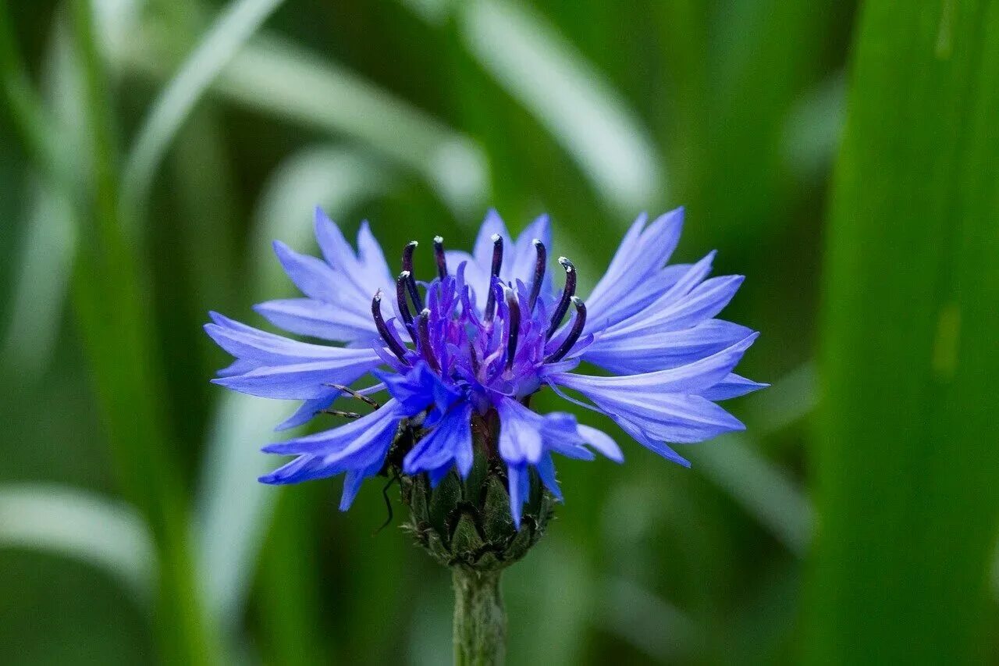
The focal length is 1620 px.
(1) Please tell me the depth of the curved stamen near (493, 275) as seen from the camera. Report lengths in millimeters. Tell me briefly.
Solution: The distance from the camera to the curved stamen near (493, 275) is 135 mm.
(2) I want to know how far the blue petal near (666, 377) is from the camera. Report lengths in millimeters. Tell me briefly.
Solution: The blue petal near (666, 377) lies at roughly 123 mm from the camera.
